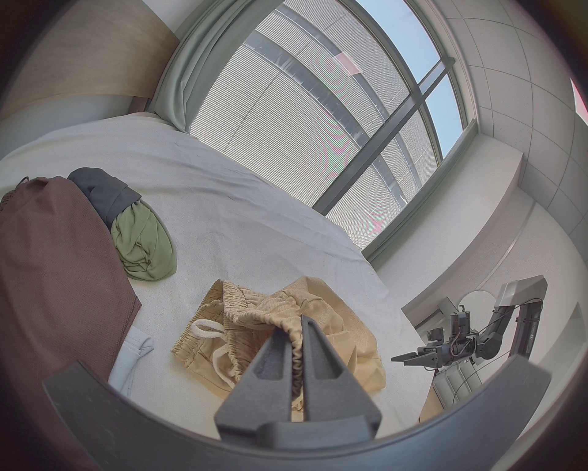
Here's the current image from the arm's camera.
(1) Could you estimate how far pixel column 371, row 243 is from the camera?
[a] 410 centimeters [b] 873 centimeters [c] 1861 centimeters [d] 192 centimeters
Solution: [d]
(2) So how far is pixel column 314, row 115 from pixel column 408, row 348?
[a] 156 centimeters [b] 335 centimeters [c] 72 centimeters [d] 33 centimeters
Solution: [a]
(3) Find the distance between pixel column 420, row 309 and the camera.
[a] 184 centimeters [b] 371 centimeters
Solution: [a]
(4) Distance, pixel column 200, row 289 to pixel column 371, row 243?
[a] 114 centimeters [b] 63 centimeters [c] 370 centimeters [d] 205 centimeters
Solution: [d]
